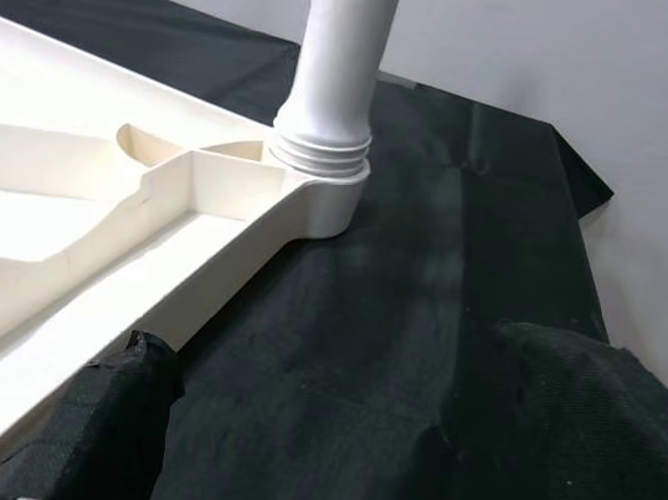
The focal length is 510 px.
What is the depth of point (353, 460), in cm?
16.6
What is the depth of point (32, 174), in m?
0.242
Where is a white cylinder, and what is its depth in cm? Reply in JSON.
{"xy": [322, 139], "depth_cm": 24.8}
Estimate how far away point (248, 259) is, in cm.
21.4
